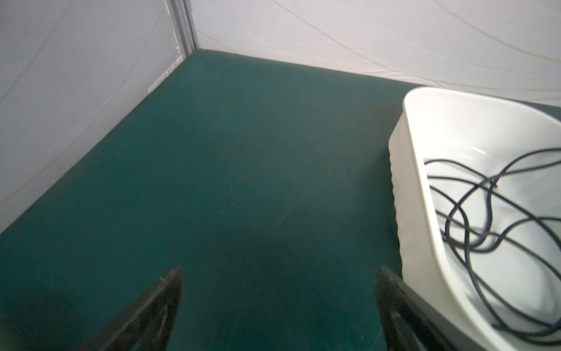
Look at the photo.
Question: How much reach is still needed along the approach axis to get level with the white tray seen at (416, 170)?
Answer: 7.9 centimeters

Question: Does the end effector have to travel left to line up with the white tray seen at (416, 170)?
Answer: nope

